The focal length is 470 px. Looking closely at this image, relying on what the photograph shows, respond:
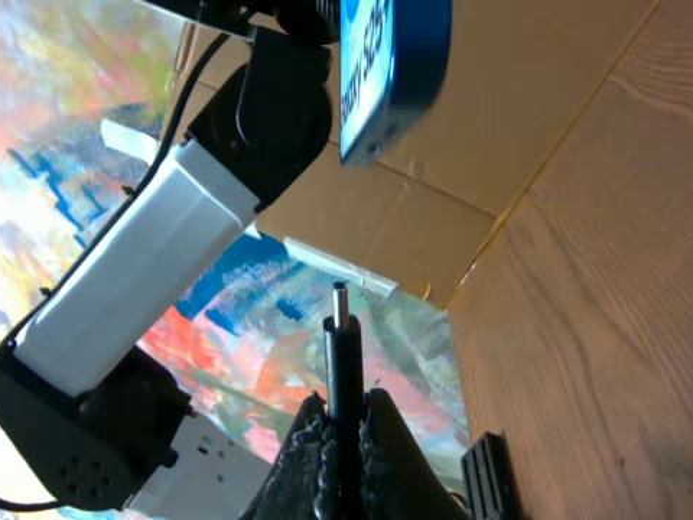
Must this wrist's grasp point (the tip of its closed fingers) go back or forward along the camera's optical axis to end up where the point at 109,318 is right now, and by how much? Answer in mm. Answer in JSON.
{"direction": "forward", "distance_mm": 169}

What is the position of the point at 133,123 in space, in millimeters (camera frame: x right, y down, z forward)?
(-373, -239, 805)

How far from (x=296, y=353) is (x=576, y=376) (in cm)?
62.0

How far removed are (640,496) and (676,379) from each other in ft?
0.32

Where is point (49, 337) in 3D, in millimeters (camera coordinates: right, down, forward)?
(-172, 45, 265)

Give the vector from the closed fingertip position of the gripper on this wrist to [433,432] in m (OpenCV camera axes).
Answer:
(0.196, 0.348, 0.949)

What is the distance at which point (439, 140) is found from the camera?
760 millimetres

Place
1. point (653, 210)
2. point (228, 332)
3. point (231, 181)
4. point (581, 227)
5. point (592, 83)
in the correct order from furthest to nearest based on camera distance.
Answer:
point (228, 332)
point (592, 83)
point (581, 227)
point (653, 210)
point (231, 181)

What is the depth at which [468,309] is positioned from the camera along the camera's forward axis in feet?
2.67

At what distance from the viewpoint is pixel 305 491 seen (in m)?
0.06

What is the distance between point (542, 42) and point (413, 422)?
0.77m

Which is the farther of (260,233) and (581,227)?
(260,233)

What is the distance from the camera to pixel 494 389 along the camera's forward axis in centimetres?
63.2

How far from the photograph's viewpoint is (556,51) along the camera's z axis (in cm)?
67.5

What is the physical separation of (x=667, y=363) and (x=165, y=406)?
0.40m

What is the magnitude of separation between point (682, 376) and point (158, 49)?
81.1 centimetres

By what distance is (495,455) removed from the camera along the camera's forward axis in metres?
0.55

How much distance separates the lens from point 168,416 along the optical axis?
0.33m

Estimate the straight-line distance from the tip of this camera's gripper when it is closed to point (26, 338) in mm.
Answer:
247

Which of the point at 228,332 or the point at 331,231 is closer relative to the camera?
the point at 331,231

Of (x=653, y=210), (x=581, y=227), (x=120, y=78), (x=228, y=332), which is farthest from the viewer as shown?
(x=228, y=332)

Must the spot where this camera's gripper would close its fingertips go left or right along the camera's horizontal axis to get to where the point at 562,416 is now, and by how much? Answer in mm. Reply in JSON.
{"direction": "right", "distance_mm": 226}

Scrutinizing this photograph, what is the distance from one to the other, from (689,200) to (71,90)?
0.90m

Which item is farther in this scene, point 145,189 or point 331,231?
point 331,231

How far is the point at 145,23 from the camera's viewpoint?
2.410 feet

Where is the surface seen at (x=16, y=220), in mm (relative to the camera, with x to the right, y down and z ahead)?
(-657, -79, 908)

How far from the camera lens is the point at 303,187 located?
823 millimetres
